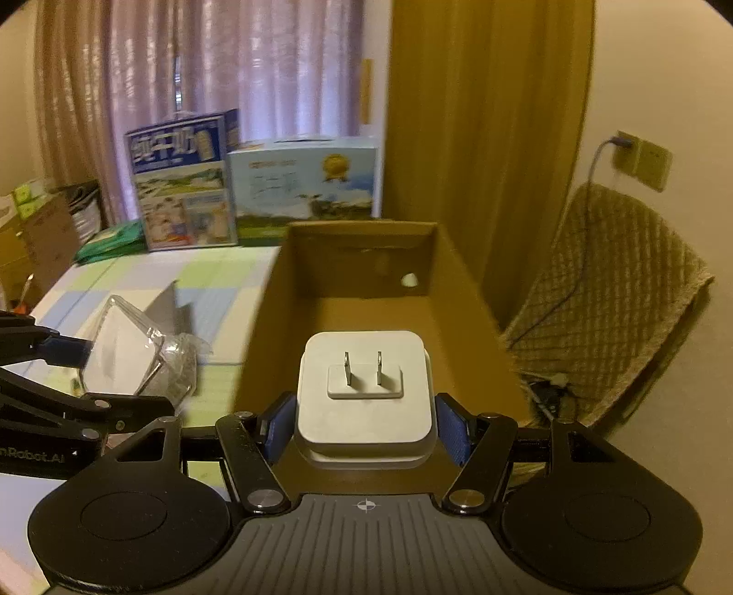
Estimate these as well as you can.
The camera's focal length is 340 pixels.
The point at (309, 318) is how far from the camera? Report lengths in cm. Say it as you would aloud.
Answer:
fifty centimetres
Tell me the distance from the camera to the point at (311, 74). Report lengths in cm. Say it as you would aloud.
Answer:
one hundred twenty-five centimetres
the depth at the point at (292, 219)? Report lengths in cm. Say it as you would aloud.
Answer:
sixty-five centimetres
Could you check which is nearer to the camera, the point at (114, 319) or the point at (543, 67)?
Answer:
the point at (114, 319)
